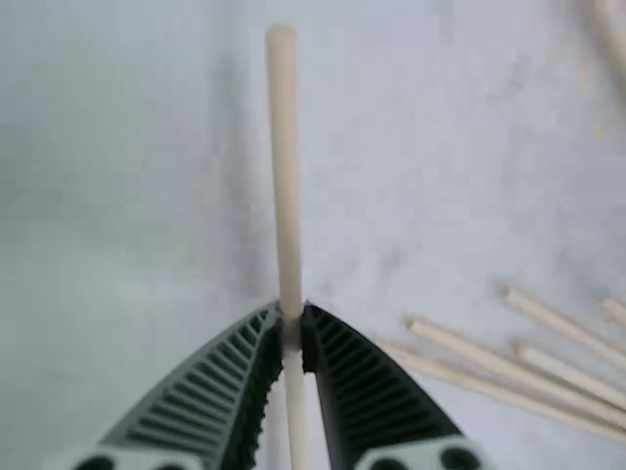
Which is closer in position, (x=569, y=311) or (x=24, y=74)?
(x=24, y=74)

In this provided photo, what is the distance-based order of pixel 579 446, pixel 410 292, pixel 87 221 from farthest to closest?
pixel 579 446 → pixel 410 292 → pixel 87 221

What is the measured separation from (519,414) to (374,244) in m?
0.107

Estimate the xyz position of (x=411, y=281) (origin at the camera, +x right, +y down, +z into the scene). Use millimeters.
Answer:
(33, 16, 135)

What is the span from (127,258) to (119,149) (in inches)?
1.29

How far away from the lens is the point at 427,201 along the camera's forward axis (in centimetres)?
11.9

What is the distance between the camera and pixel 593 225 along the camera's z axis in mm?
125

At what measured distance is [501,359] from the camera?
0.511 feet

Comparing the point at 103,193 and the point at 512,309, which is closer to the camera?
the point at 103,193

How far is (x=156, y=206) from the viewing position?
113mm

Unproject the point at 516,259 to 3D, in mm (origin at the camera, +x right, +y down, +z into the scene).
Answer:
(63, 9, 131)

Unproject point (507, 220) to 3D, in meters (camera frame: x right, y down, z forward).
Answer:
(0.056, -0.002, 0.123)

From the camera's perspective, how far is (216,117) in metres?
0.102

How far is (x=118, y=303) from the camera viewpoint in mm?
131

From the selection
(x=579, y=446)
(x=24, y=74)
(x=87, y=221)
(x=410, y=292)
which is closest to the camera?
(x=24, y=74)

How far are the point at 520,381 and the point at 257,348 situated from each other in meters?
0.109

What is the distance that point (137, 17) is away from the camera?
9.1cm

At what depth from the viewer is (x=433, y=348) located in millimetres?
148

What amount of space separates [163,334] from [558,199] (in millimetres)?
120

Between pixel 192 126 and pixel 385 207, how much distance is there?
54mm

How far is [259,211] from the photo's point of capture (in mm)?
117

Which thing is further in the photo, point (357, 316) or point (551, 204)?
point (357, 316)
